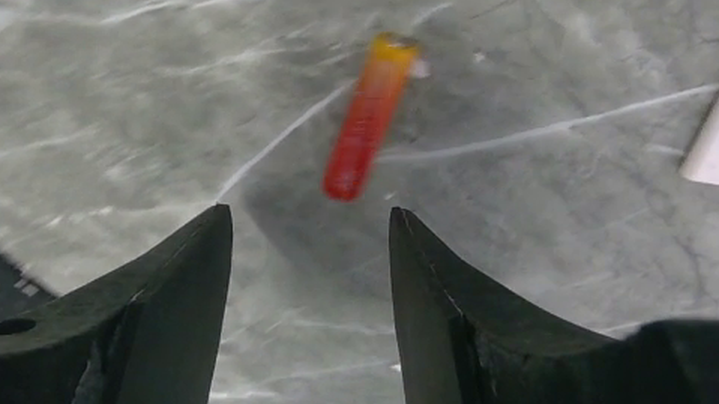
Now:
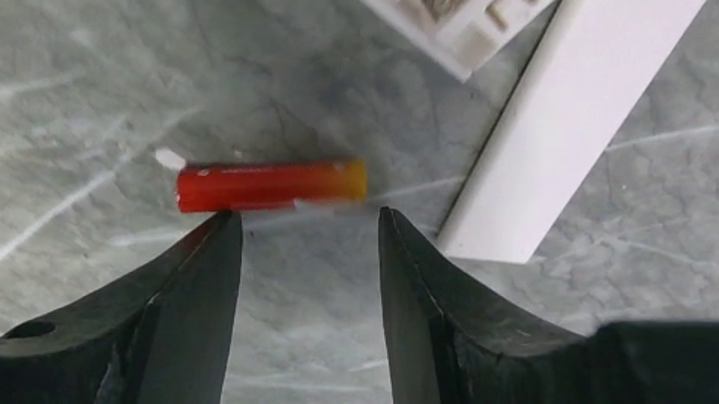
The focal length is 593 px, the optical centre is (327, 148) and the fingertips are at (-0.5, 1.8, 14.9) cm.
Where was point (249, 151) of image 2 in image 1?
[492, 54]
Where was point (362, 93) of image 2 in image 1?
out of view
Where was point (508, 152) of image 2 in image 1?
out of view
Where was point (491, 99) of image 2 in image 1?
out of view
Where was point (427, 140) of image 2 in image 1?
[679, 38]
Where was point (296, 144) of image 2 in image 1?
[540, 45]
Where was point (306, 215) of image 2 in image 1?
[541, 133]
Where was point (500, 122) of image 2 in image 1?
out of view
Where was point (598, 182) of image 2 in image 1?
out of view
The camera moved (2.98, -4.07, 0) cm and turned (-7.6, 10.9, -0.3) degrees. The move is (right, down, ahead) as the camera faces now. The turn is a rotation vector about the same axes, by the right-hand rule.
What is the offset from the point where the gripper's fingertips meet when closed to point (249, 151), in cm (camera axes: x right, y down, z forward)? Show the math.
Same point in image 1: (492, 54)
Lens distortion: small
With the camera's turn undone = (492, 54) rotated by (7.6, -10.9, 0.3) degrees = (379, -24)
Disparity in y = -24 − 151 = -175 px
Pixels from centre = -24 − 148 = -172 px
Depth = (focal length × move down − pixels from centre × move ahead) / disparity = (593 × (-4.07) − (-172) × 0) / (-175) = (-2413.51 − 0) / (-175) = -2413.51 / (-175) = 13.8 cm
Right of the camera = (x − centre x) × depth / focal length = (249 − 327) × 13.8 / 593 = -1.8 cm
Down from the camera = (y − centre y) × depth / focal length = (151 − 148) × 13.8 / 593 = 0.1 cm
From the fingertips = (right, down, depth) − fingertips = (-1.8, 0.1, 13.8) − (-0.5, 1.8, 14.9) = (-1.3, -1.7, -1.1) cm
Would the fingertips close on that exact spot? no
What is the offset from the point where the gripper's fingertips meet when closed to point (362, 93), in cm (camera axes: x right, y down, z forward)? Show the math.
Same point in image 1: out of view, so can't triangulate
Depth by eye ≈ 13.0 cm
Right of the camera = (x − centre x) × depth / focal length = (362 − 327) × 13.0 / 593 = 0.8 cm
Down from the camera = (y − centre y) × depth / focal length = (93 − 148) × 13.0 / 593 = -1.2 cm
From the fingertips = (right, down, depth) − fingertips = (0.8, -1.2, 13.0) − (-0.5, 1.8, 14.9) = (1.3, -3.0, -1.9) cm
Would the fingertips close on that exact spot? no
